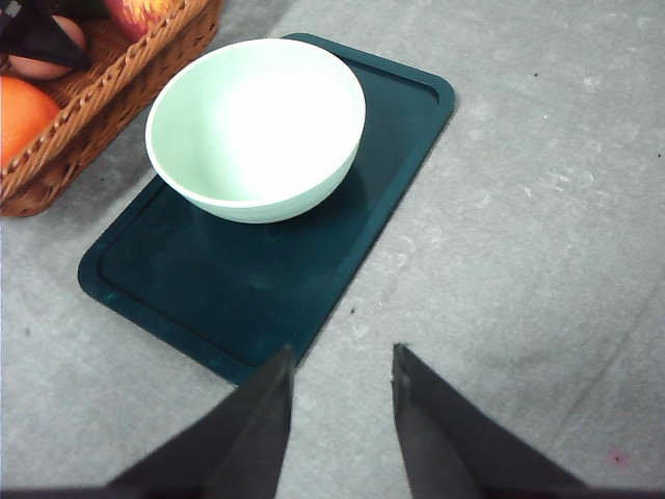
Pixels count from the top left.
Give me the range from the camera to the spot at pixel (170, 111). Reply in plain English.
Answer: Close to 12.0 inches.
Give me the range from the camera to the spot at pixel (481, 105). Reply in plain English.
Answer: Close to 14.1 inches.
Give me the range from the camera to the spot at pixel (76, 379). Reply in plain English.
Answer: Close to 11.0 inches.
Give me the range from the camera to the spot at pixel (4, 292). Reply in plain English.
Answer: Close to 12.2 inches.
